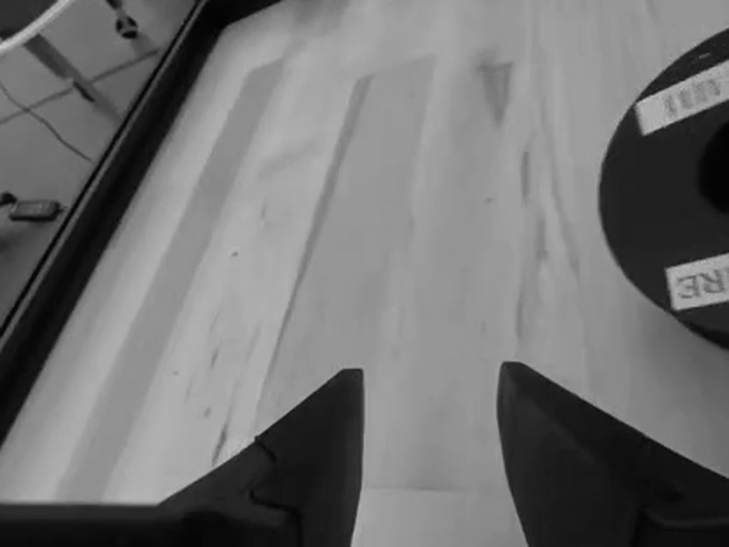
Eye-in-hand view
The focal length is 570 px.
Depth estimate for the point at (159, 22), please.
3109 millimeters
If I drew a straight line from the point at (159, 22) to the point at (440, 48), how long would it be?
3301 millimeters
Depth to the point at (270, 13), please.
388 millimeters
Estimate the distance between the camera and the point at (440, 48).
261 millimeters
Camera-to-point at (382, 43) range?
290 millimeters
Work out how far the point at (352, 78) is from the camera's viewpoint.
284 millimeters
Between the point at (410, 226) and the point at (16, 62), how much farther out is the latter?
3679 millimeters
